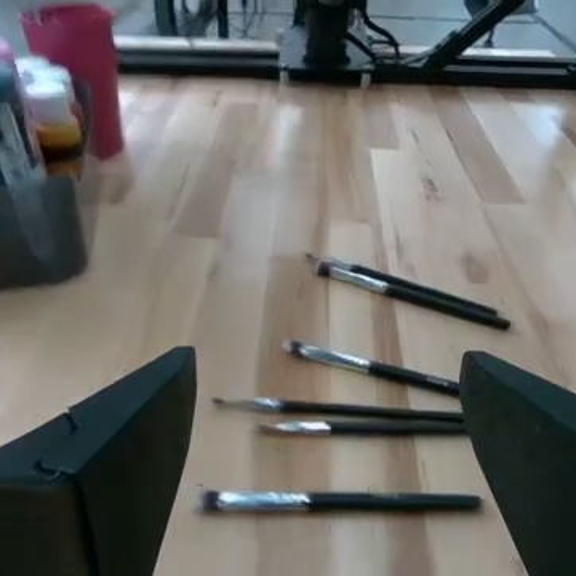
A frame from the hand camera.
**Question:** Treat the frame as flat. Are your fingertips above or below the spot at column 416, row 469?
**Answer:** Above

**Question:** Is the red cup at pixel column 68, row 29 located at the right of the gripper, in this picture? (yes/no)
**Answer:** No

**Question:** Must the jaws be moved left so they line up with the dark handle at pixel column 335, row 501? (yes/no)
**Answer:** No

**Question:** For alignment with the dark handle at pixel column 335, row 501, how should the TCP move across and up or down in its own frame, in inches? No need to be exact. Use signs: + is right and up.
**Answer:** (1, -5)

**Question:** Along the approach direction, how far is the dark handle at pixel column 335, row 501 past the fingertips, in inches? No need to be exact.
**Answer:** 4

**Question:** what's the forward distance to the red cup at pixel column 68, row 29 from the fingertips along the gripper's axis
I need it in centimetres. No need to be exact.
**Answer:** 38

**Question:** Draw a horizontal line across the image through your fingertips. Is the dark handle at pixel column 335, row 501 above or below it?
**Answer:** Below

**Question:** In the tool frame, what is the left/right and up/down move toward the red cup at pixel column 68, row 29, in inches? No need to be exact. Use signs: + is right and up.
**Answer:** (-8, 5)

